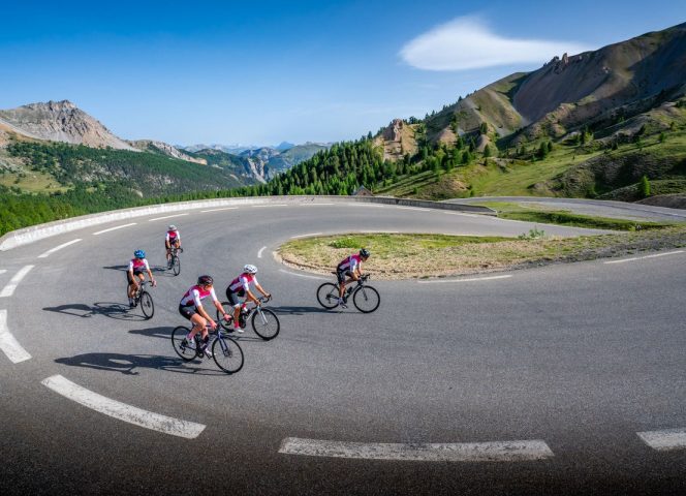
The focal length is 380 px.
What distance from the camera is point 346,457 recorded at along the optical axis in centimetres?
556

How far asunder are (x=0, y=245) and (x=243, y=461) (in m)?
21.4

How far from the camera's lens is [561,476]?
5145 mm

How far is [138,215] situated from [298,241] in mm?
17566

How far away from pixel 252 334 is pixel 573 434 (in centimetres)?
744

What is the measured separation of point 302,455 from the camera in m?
5.61

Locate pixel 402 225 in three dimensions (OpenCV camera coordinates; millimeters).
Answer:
(5357, -2003, 34656)

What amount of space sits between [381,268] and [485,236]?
18308mm

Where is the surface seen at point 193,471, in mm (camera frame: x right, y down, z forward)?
(-2083, 3121, 5363)

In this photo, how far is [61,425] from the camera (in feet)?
20.9

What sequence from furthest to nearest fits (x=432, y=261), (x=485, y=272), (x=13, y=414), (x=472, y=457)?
1. (x=432, y=261)
2. (x=485, y=272)
3. (x=13, y=414)
4. (x=472, y=457)

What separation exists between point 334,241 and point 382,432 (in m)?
19.4

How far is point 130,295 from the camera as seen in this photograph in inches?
477

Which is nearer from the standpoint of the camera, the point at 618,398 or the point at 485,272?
the point at 618,398

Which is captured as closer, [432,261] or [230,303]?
[230,303]

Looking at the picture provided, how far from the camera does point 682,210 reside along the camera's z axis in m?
52.8

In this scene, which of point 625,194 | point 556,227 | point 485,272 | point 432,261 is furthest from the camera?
point 625,194

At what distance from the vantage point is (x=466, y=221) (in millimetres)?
39312

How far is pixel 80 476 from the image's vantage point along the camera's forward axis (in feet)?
17.3

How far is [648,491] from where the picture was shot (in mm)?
4848

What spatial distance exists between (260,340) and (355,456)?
4.94 metres

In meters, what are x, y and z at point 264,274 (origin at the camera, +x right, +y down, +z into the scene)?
(-3.35, 1.13, 16.50)

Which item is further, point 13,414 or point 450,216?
point 450,216
